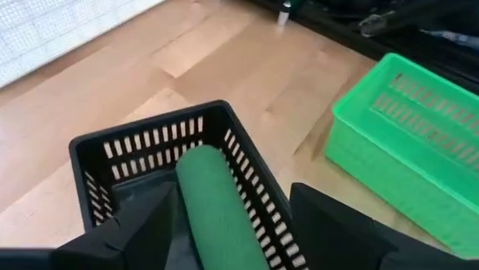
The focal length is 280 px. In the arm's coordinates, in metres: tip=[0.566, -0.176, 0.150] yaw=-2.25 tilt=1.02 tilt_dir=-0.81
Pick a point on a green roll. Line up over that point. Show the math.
Green roll: at (219, 223)
Where the gripper would land: (186, 266)
Gap right in the picture ≈ 0.016 m
Gap up in the picture ≈ 0.020 m
Picture right, in the arm's axes = (cos(yaw), sin(yaw)) = (cos(-2.25), sin(-2.25)) = (-0.628, -0.778)
Picture up, in the arm's axes = (-sin(yaw), cos(yaw)) = (0.778, -0.628)
Move = gap right × picture right + gap up × picture up = 0.016 × (-0.628, -0.778) + 0.020 × (0.778, -0.628) = (0.006, -0.025) m
New position = tip + move = (0.566, -0.176) + (0.006, -0.025) = (0.572, -0.201) m
Length of the move = √(0.006² + (-0.025)²) = 0.026 m
Already lined up (within 0.02 m)? 0.026 ≥ 0.02, so no
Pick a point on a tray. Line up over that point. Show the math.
Tray: at (110, 156)
Where the gripper would land: (186, 266)
Gap right in the picture ≈ -0.062 m
Gap up in the picture ≈ 0.066 m
Picture right, in the arm's axes = (cos(yaw), sin(yaw)) = (cos(-2.25), sin(-2.25)) = (-0.628, -0.778)
Picture up, in the arm's axes = (-sin(yaw), cos(yaw)) = (0.778, -0.628)
Move = gap right × picture right + gap up × picture up = -0.062 × (-0.628, -0.778) + 0.066 × (0.778, -0.628) = (0.090, 0.007) m
New position = tip + move = (0.566, -0.176) + (0.090, 0.007) = (0.656, -0.169) m
Length of the move = √(0.090² + 0.007²) = 0.090 m
Already lined up (within 0.02 m)? 0.090 ≥ 0.02, so no
